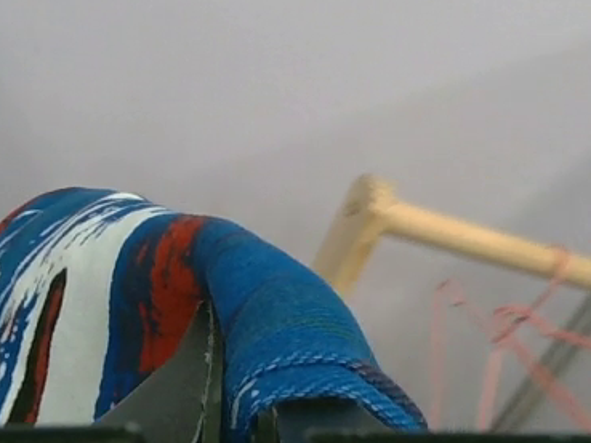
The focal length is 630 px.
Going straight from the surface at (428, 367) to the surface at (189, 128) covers 57.0 cm.
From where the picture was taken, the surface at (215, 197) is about 78.8 cm away.
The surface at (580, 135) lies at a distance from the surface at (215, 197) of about 48.6 cm.
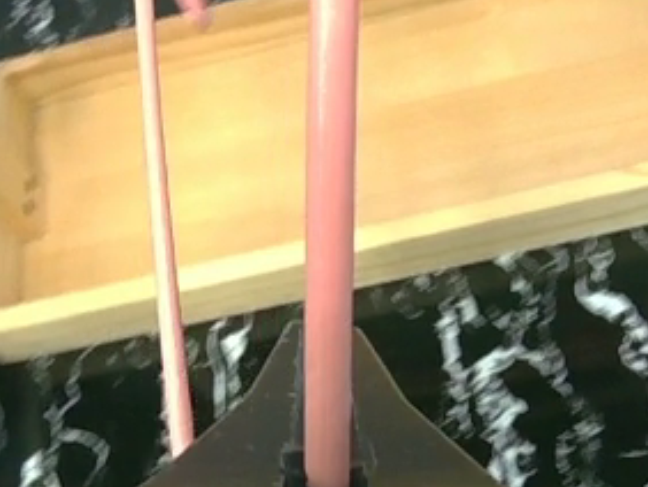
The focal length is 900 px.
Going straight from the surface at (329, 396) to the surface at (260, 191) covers 56.9 cm.
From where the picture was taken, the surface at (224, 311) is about 61.6 cm away.
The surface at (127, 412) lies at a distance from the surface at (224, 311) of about 9.4 cm.
